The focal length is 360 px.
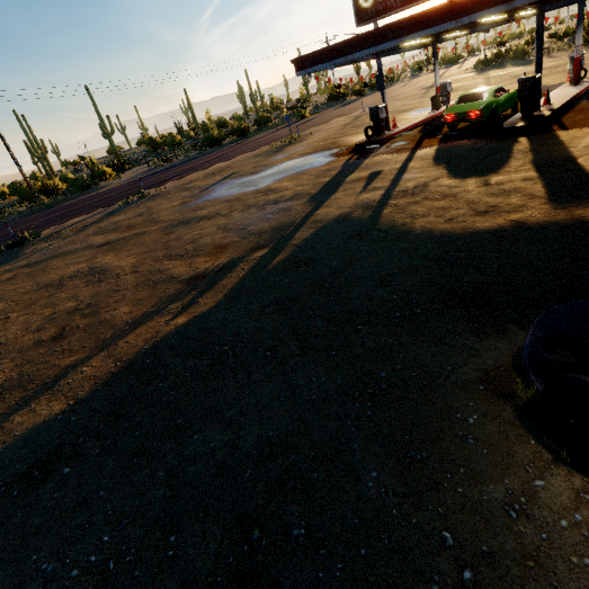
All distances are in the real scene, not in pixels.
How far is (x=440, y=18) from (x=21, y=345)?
53.0ft

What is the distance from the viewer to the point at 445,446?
12.0 ft

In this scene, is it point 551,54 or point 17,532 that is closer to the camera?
point 17,532

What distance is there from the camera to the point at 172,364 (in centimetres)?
628

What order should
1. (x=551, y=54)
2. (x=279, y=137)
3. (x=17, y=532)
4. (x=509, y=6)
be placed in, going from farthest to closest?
1. (x=551, y=54)
2. (x=279, y=137)
3. (x=509, y=6)
4. (x=17, y=532)

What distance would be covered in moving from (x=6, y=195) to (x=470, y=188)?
50.1 m

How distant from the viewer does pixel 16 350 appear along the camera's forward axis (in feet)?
27.1

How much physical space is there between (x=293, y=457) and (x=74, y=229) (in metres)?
18.0

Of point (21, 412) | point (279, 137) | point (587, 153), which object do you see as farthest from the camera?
point (279, 137)

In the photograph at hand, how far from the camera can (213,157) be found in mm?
28877

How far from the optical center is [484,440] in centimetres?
357

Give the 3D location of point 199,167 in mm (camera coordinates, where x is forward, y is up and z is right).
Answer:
(25410, 9152, -6709)

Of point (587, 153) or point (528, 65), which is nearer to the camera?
point (587, 153)

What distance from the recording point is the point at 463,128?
16.1m

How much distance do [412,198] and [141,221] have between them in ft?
38.7

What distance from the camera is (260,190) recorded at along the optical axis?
1528 centimetres

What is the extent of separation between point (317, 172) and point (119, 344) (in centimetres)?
1135

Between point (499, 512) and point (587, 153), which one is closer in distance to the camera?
point (499, 512)

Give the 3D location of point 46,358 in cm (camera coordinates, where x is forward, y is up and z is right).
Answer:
(763, -127, -502)

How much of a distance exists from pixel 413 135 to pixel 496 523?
18297 millimetres

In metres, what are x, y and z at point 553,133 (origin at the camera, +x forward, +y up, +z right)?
(11.63, 5.52, 8.86)

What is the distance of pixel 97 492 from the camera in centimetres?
447

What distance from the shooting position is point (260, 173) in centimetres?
1863
